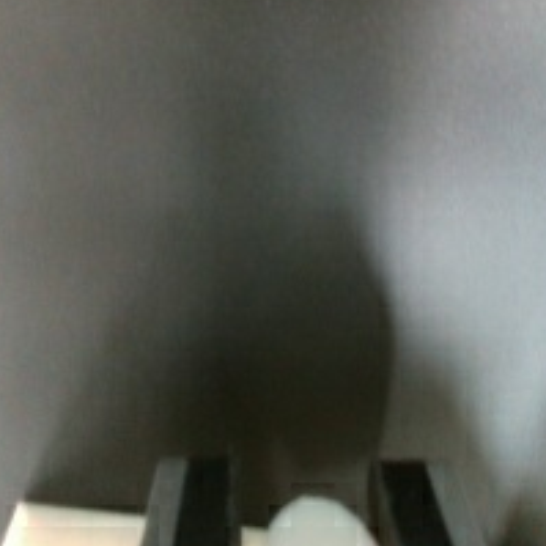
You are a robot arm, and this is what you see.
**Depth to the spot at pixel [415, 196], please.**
~3.1 in

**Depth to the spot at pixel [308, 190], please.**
~3.1 in

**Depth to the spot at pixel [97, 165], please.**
~3.0 in

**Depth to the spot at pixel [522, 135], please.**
~3.0 in

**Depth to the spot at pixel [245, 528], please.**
~3.9 in

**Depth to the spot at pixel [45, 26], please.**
~2.7 in

